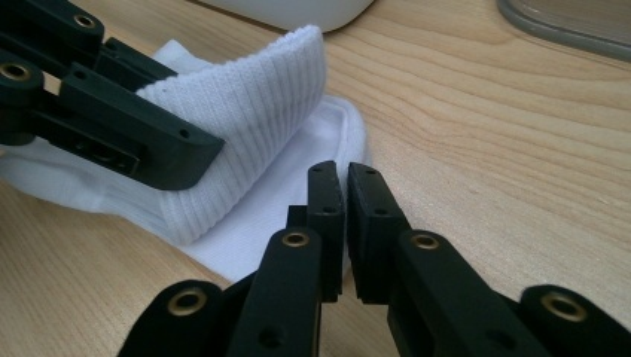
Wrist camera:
Tell me how far into the scene the spot at pixel (x=134, y=130) sits, measured from the camera. A rough figure will do. Reply in plain English.
Answer: The spot at pixel (x=134, y=130) sits 7 cm from the camera.
What distance separates the spot at pixel (x=482, y=51) from the camera? A rough figure will do. Reply in plain English.
Answer: The spot at pixel (x=482, y=51) sits 15 cm from the camera.
Guess how far the spot at pixel (x=405, y=339) is from the lens. A rough figure will do. Reply in plain English.
Answer: In camera coordinates, the spot at pixel (x=405, y=339) has a depth of 7 cm.
As seen in the photo, which lies farther from the camera: the spot at pixel (x=131, y=229) or the spot at pixel (x=235, y=149)? Reply in plain English.
Answer: As for the spot at pixel (x=131, y=229) and the spot at pixel (x=235, y=149), the farther away is the spot at pixel (x=131, y=229).
For this image, is the spot at pixel (x=326, y=240) less than 10 cm away from the camera? True or false?
Answer: true
